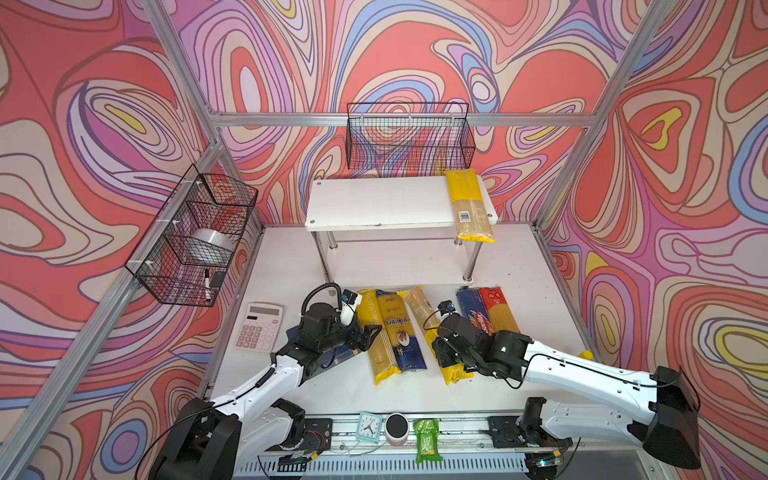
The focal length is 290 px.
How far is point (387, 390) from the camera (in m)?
0.82
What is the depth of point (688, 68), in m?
0.66
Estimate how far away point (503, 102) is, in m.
0.92
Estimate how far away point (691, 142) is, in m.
0.65
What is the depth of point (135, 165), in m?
0.65
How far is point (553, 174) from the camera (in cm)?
111.4
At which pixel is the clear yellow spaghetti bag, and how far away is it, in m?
(472, 219), 0.727 m
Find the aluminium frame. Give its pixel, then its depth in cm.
(225, 120), 90.6 cm
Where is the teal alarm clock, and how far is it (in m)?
(369, 426), 0.742 m
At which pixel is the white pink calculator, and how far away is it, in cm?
(259, 333), 90.4 cm
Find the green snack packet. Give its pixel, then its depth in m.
(427, 430), 0.744 m
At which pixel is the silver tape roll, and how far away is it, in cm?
(210, 235), 75.4 cm
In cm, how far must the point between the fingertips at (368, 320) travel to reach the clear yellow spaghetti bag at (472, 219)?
40.3
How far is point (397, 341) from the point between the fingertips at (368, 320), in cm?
11.5
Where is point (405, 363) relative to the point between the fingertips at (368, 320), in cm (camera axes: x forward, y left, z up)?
-0.1, -10.7, -12.2
